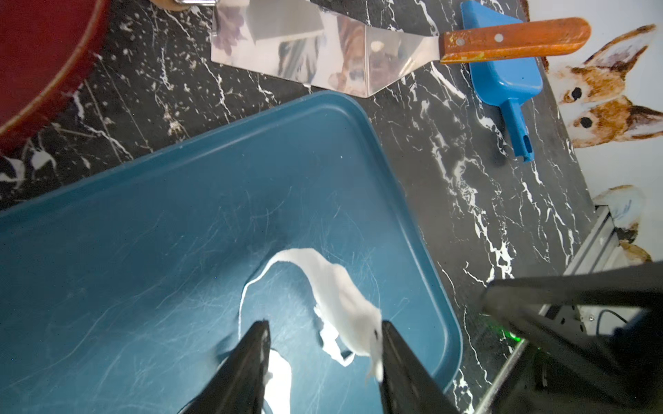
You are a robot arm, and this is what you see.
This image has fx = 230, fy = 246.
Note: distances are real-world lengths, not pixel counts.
**Find the distance between the spot at pixel column 357, row 22 and the spot at pixel column 167, row 275. No need to be exact. Tell me briefly.**
Straight line: 249 mm.

**What's the camera's distance to the spot at pixel column 167, row 275? No need to be exact. Answer in a sentence.**
That's 140 mm.

**How far back from the lens is the spot at pixel column 74, row 176? No need to be exact. Tell me briefly.**
131 mm.

**Determine whether the spot at pixel column 357, row 22 is located at a distance greater than 500 mm from the camera. Write 1 for yes and 0 for no.**
0

**How far is the spot at pixel column 98, row 371 from where the picture was taken? No need to be exact. Tell me briefly.**
Approximately 124 mm.

**Which is the far one, the spot at pixel column 289, row 94 or the spot at pixel column 75, row 223? Answer in a sentence.**
My answer is the spot at pixel column 289, row 94.

**What's the distance from my viewpoint to the spot at pixel column 280, row 216? No need to be exact. Tell me briefly.**
Depth: 169 mm.

